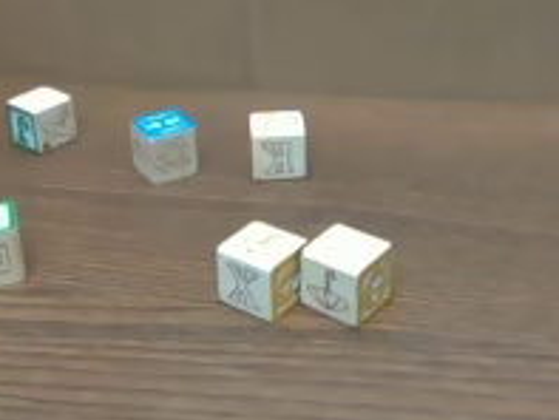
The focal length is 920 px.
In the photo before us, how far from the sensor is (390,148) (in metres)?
0.56

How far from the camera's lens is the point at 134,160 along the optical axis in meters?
0.54

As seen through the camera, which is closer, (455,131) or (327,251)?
(327,251)

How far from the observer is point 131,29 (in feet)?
2.12

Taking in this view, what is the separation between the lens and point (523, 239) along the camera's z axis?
473 mm

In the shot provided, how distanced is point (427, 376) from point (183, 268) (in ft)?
0.44

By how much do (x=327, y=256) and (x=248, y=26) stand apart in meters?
0.26

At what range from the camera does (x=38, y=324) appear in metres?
0.42

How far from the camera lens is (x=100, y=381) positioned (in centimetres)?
38.6

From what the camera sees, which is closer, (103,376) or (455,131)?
(103,376)

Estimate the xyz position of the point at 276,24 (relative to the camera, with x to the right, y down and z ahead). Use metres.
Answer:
(-0.003, -0.126, 0.619)

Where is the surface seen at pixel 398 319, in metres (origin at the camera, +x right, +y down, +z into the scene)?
(0.052, 0.048, 0.419)

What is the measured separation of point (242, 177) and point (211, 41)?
0.471ft

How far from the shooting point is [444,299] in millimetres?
431

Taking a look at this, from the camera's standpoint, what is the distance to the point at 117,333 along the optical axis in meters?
0.41

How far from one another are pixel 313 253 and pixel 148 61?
0.969 feet

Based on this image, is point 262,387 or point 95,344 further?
point 95,344

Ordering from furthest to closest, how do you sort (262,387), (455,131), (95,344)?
1. (455,131)
2. (95,344)
3. (262,387)

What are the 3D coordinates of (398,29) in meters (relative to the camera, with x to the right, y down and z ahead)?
(0.077, -0.118, 0.602)

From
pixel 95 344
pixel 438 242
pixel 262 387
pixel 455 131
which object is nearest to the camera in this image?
pixel 262 387

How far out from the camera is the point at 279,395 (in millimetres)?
376

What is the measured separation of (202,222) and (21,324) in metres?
0.12

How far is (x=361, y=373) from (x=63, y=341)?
13.1 centimetres
